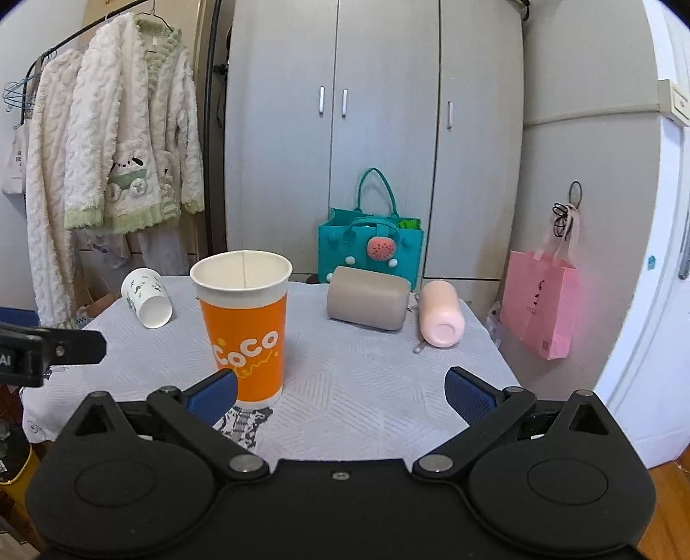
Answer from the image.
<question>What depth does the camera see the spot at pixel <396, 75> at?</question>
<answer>Around 33.4 in</answer>
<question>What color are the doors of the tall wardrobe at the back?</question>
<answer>The wardrobe doors are a light grayish white.</answer>
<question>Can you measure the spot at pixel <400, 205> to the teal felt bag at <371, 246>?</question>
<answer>Around 10.6 in</answer>
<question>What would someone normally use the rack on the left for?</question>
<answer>Hanging up clothes.</answer>
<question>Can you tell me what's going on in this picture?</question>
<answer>A pair of black gripper jaws faces a cloth-covered table holding an orange and white paper cup and a few other items, with a wardrobe, hanging clothes and bags in the room around it.</answer>
